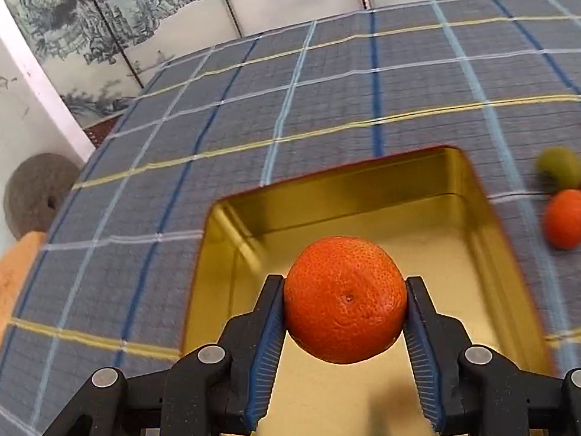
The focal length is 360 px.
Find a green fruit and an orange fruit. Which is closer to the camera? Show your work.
Green fruit: pixel (559, 167), depth ≈ 21.8 cm
Orange fruit: pixel (346, 290), depth ≈ 10.0 cm
Compare the depths: 10.0 < 21.8
Closer: orange fruit
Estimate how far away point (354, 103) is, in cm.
37.4
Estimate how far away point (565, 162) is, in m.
0.218
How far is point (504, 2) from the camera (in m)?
0.495
